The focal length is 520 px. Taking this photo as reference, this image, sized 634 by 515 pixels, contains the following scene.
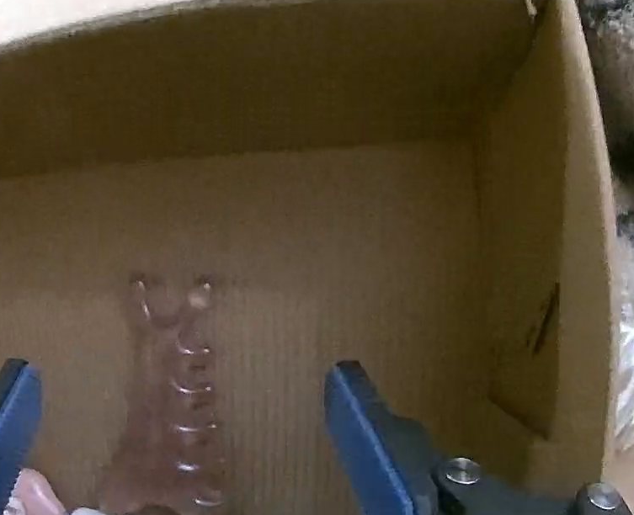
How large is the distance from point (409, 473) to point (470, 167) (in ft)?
0.443

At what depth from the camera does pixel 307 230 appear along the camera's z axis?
19.3 cm

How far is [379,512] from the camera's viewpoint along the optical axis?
84 mm

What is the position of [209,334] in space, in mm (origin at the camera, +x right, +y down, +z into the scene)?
(-40, 29, 192)

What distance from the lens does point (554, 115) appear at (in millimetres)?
108

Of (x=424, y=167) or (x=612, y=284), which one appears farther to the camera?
(x=424, y=167)

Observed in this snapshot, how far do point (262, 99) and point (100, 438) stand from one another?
0.484 ft

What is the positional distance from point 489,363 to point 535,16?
11.8cm

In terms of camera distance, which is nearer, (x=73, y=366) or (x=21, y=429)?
(x=21, y=429)

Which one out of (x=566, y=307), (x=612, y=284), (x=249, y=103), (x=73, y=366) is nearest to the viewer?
(x=612, y=284)

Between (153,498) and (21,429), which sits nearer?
(21,429)

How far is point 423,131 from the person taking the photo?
7.09 inches

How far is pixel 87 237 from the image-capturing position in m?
0.201

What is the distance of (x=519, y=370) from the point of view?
0.144 m

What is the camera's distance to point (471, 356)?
7.20 inches

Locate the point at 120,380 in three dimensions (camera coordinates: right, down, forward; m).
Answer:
(-0.077, 0.050, 0.193)

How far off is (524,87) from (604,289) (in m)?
0.061

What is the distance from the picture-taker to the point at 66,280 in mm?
200

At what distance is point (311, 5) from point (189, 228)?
11.8 cm

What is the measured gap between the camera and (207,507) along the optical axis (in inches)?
7.16

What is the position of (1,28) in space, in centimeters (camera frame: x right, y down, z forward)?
(-7.8, -6.0, 10.6)

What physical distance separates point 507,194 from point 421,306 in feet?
0.176

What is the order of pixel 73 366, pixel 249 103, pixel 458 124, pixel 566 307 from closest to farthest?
pixel 566 307, pixel 249 103, pixel 458 124, pixel 73 366
